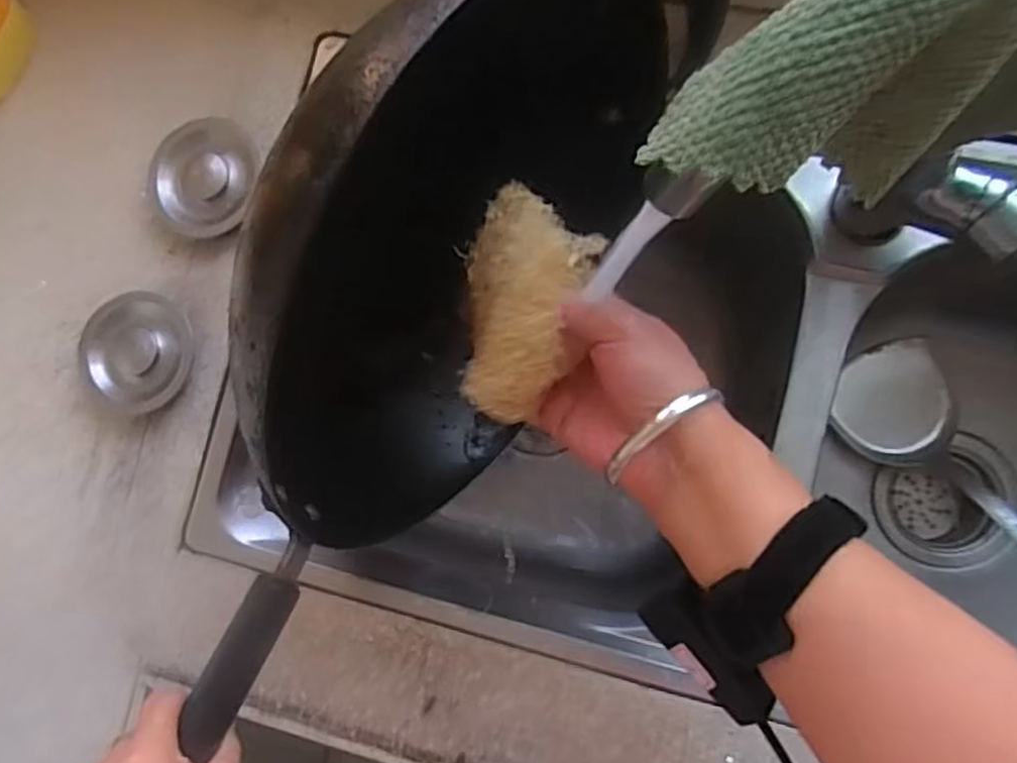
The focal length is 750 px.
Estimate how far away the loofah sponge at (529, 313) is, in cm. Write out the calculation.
Edges: (549, 205), (483, 414)
Real span ≈ 10.1 cm
Span in the image = √((549 - 483)² + (414 - 205)²) = 219 px
Distance from the camera = focal length · real span / span in the image = 750 · 10.1 / 219 = 34.6 cm
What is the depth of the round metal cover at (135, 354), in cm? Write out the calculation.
Edges: (135, 290), (135, 417)
Real span ≈ 8.8 cm
Span in the image = 417 - 290 = 127 px
Distance from the camera = focal length · real span / span in the image = 750 · 8.8 / 127 = 52.0 cm
